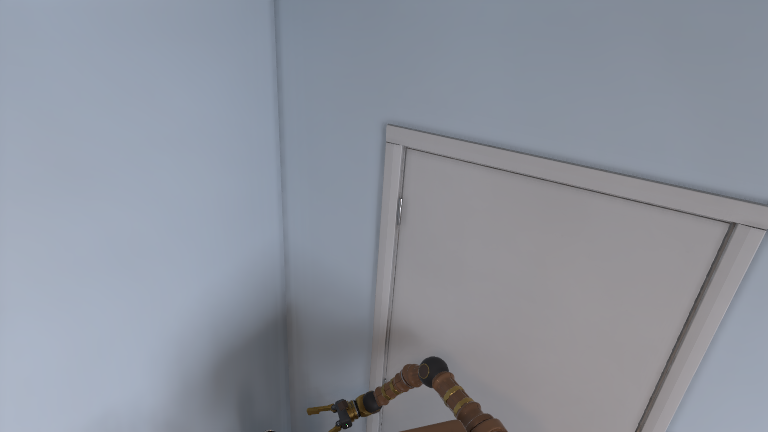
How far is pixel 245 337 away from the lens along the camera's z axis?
165.7 centimetres

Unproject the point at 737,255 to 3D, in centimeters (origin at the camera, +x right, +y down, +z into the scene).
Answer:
(76.7, 8.6, 101.2)

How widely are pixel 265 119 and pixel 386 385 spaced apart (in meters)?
0.940

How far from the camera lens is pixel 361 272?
158.0cm

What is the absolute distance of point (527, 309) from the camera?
1330 mm

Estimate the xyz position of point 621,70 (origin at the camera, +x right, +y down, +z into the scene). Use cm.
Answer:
(50.7, -31.0, 99.6)

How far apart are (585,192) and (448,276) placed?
475mm

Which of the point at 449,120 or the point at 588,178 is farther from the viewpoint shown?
the point at 449,120

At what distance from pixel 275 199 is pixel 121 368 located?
26.37 inches

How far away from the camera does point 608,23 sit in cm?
97.5

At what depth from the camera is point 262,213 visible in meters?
1.554

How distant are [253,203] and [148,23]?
0.618 metres

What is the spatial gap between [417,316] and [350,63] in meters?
0.818

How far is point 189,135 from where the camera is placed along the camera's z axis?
3.948 ft

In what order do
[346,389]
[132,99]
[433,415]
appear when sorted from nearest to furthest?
[132,99] < [433,415] < [346,389]

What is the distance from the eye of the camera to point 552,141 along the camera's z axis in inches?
44.08

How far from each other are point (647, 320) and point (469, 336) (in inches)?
19.83

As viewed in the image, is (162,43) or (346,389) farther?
(346,389)

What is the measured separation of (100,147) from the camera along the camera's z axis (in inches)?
39.51

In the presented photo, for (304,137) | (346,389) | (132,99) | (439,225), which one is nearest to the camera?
(132,99)

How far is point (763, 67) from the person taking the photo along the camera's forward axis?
2.901 ft

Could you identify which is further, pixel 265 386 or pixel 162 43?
pixel 265 386

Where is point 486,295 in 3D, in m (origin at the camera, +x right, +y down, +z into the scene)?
(0.303, 0.235, 1.378)
